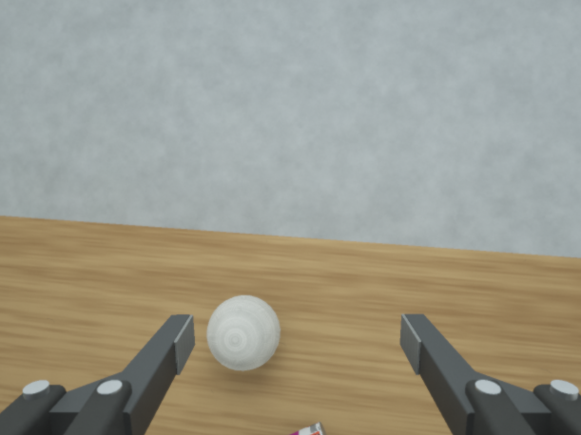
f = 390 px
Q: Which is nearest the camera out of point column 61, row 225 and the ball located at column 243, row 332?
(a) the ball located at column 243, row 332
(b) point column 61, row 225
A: a
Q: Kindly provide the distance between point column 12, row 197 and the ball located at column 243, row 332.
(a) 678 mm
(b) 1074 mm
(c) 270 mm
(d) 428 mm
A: b
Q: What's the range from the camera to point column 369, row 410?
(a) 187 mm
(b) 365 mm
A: b
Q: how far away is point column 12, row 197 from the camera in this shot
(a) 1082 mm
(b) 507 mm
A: a
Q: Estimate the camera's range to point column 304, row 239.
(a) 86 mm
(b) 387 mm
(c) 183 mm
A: b
